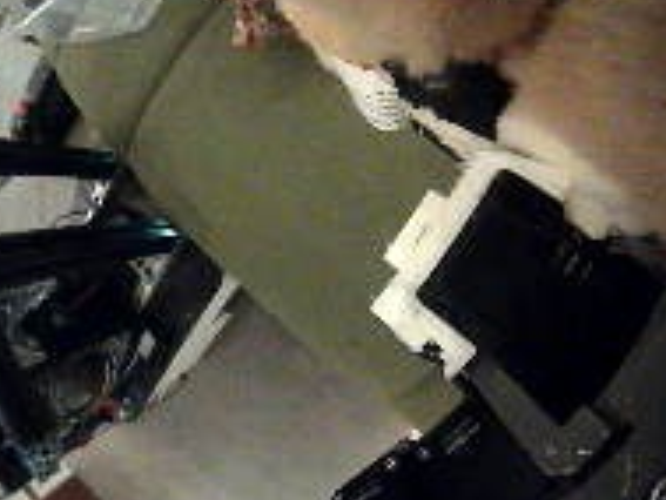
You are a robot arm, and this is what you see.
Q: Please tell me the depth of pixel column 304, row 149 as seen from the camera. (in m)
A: approx. 0.285 metres
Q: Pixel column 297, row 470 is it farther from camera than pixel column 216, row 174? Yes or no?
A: yes
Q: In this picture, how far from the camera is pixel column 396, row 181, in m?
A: approx. 0.273 metres
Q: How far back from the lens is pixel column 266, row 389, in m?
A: approx. 0.872 metres
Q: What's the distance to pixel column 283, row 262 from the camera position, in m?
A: approx. 0.313 metres
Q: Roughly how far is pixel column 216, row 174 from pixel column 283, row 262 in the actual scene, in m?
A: approx. 0.144 metres
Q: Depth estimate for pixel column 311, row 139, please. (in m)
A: approx. 0.282 metres
